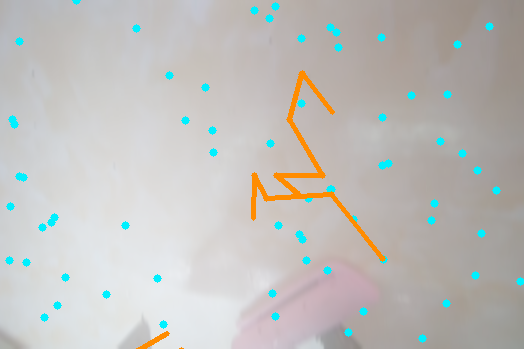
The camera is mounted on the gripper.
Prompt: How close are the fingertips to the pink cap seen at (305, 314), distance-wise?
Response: 1.1 inches.

